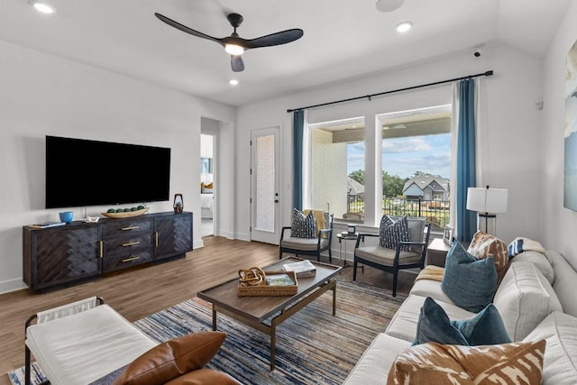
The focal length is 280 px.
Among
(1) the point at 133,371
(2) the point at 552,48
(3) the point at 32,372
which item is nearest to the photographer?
(1) the point at 133,371

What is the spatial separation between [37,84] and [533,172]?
598 centimetres

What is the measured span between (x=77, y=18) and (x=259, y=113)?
10.7ft

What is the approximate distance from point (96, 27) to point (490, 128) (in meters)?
4.56

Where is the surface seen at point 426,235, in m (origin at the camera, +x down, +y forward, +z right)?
(0.51, 3.31, 1.65)

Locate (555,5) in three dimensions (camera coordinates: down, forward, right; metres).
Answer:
(-1.47, 2.19, 2.10)

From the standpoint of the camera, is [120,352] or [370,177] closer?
[120,352]

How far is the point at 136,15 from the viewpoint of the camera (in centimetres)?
269

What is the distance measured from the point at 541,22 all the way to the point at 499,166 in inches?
58.9

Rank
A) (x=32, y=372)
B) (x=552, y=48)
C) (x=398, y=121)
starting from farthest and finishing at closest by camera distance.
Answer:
(x=398, y=121) > (x=552, y=48) > (x=32, y=372)

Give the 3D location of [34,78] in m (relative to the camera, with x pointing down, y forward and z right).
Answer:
(-1.39, 3.42, -3.11)

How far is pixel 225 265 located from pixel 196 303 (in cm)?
131

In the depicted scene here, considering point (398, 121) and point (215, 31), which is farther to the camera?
point (398, 121)

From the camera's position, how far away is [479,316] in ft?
3.55

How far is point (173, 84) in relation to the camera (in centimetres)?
458

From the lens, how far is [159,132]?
4672 mm

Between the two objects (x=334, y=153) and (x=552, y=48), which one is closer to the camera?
(x=552, y=48)

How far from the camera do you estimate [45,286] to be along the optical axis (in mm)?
3158

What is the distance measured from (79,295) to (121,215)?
1149 mm

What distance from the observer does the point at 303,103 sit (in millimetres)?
5016

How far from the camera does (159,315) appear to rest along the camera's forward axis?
267cm

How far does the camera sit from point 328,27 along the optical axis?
291 cm

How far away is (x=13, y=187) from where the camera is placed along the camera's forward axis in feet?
10.8
